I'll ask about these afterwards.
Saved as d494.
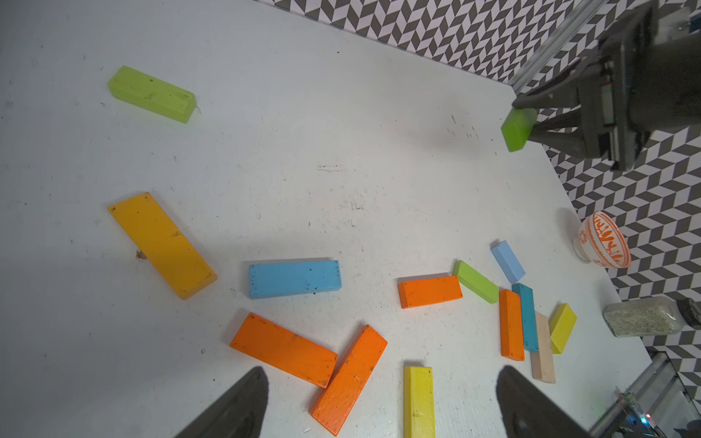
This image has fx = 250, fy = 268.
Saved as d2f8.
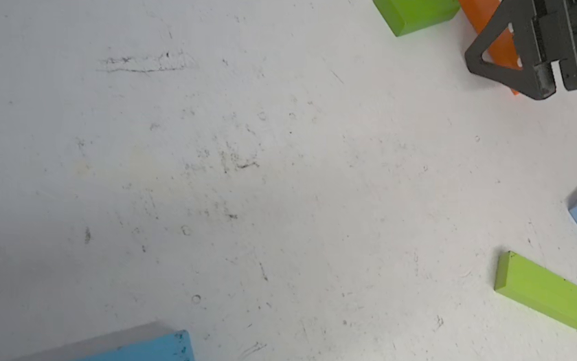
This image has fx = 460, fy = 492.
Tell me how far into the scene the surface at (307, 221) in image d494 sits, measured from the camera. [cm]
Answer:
Approximately 28.5 centimeters.
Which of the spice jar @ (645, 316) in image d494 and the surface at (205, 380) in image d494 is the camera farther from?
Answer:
The spice jar @ (645, 316) in image d494 is the more distant one.
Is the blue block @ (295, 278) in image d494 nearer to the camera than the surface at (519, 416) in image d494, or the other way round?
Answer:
That's the surface at (519, 416) in image d494.
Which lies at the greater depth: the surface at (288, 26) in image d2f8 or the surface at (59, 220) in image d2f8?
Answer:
The surface at (288, 26) in image d2f8, I'd say.
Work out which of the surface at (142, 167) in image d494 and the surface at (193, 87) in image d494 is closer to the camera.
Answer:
The nearer one is the surface at (142, 167) in image d494.
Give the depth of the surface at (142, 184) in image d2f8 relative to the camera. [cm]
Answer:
Roughly 24.0 centimeters from the viewpoint.
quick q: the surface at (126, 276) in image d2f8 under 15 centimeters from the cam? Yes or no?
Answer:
No
